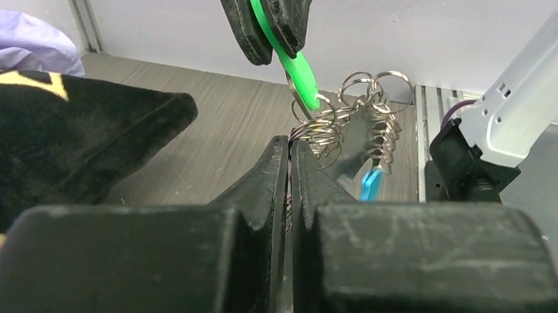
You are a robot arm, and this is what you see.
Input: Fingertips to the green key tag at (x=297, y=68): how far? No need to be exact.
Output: That's about 4 cm.
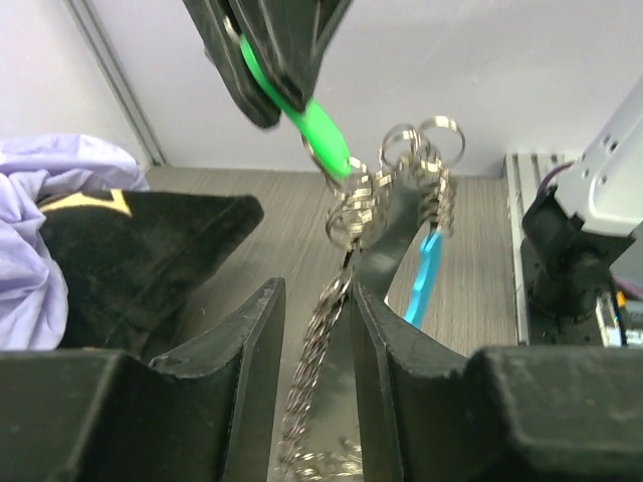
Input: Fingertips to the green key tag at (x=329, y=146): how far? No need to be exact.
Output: That's about 6 cm.
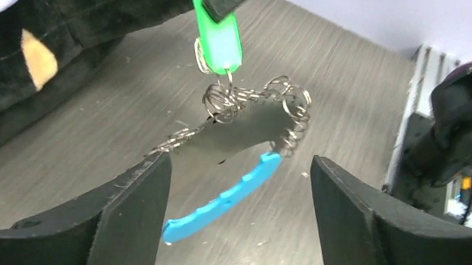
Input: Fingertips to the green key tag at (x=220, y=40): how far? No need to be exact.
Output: That's about 7 cm.
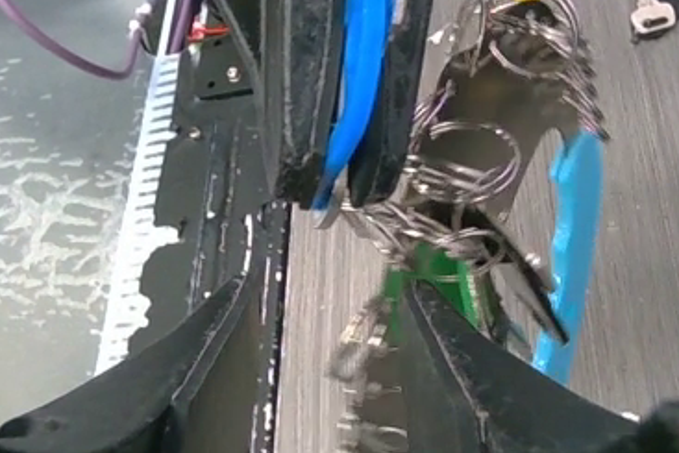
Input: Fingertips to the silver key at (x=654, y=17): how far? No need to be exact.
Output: That's about 38 cm.
